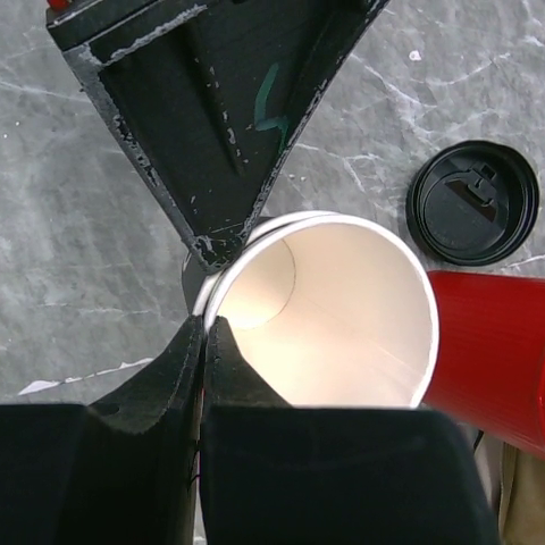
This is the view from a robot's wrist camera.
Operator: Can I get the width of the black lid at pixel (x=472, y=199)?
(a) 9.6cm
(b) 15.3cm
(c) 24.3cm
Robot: a
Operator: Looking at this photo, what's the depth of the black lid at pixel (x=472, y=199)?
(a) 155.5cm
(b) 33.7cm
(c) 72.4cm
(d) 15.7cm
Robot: b
